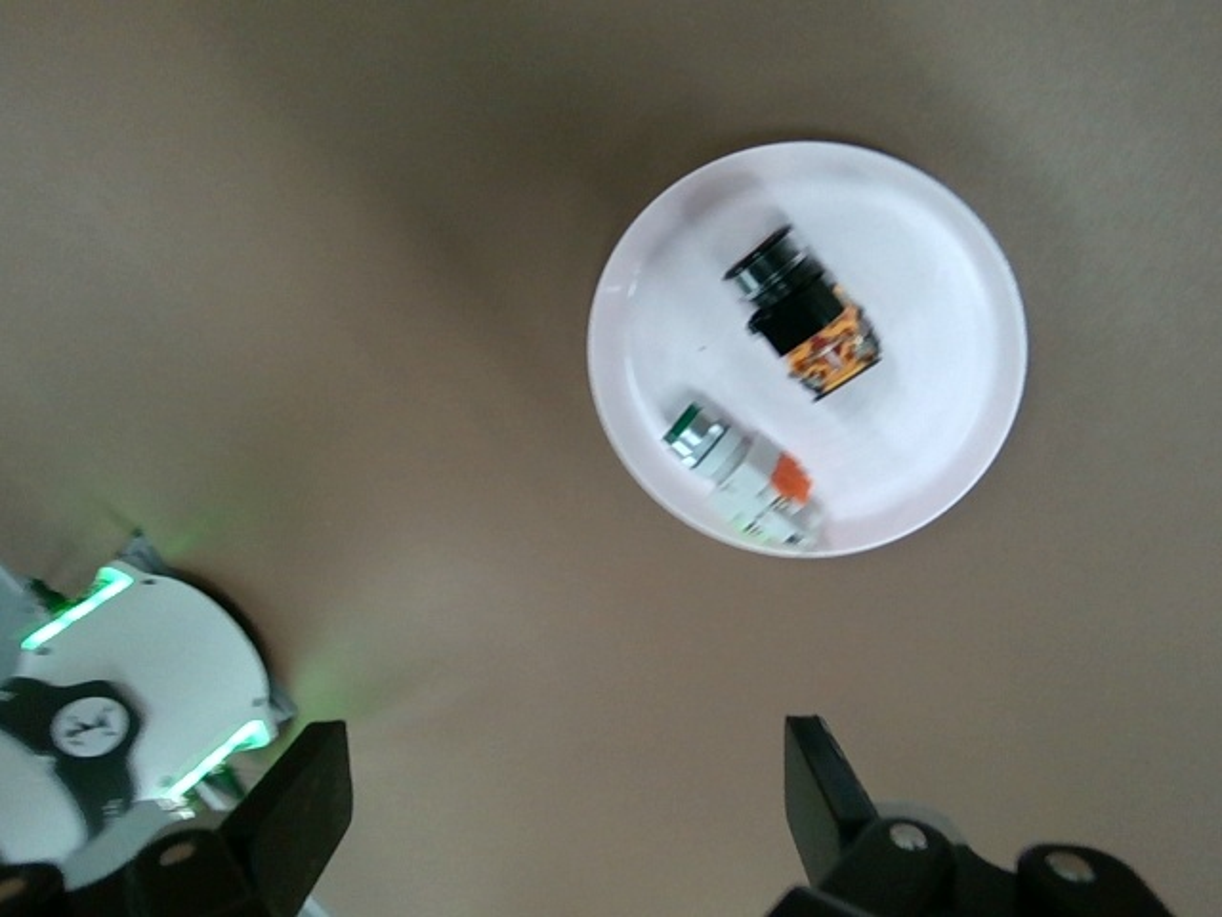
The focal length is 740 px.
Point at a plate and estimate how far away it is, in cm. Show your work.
Location: (917, 249)
Endpoints: (656, 199), (957, 500)
Apparent span = √((957 − 656)² + (500 − 199)²) = 426 px
Real span ≈ 18.5 cm
Distance = focal length × real span ÷ apparent span = 740 × 18.5 ÷ 426 = 32.1 cm
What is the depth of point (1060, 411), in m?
0.305
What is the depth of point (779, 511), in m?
0.330
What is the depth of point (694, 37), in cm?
29.6
